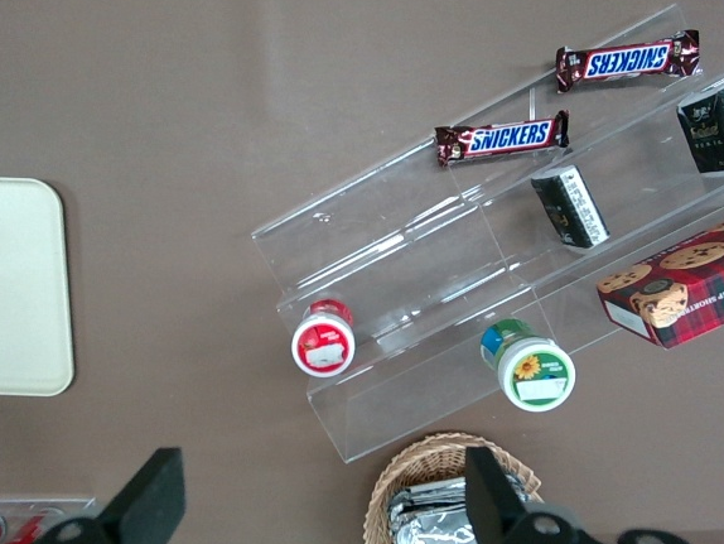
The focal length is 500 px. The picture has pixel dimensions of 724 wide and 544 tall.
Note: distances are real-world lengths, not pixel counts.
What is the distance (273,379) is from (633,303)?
0.398m

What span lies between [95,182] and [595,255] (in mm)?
545

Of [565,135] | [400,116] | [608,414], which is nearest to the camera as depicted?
[565,135]

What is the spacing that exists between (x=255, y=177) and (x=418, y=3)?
25.7cm

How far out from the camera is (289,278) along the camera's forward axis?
1.916 feet

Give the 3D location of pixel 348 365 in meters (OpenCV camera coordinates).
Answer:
(-0.013, 0.089, 0.474)

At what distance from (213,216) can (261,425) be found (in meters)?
0.260

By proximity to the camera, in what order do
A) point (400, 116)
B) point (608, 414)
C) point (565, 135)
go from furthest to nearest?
point (608, 414) > point (400, 116) > point (565, 135)

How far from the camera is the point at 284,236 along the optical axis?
0.575 meters

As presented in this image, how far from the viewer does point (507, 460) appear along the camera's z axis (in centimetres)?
58.9

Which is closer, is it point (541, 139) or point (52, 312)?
point (541, 139)

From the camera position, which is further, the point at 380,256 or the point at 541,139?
the point at 380,256

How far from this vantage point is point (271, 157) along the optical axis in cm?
56.6

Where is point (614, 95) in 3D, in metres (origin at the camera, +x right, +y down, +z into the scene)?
(0.276, -0.193, 0.555)

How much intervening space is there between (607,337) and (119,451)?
610mm

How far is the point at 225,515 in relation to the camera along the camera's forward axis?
2.069ft

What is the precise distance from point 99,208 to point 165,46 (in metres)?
0.195

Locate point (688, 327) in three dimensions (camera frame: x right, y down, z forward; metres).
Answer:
(0.237, 0.041, 0.367)

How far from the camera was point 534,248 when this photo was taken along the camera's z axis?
580mm

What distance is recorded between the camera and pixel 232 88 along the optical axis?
554mm

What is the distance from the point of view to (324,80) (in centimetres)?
55.4

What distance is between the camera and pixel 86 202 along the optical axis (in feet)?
1.876

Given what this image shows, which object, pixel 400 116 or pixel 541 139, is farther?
pixel 400 116
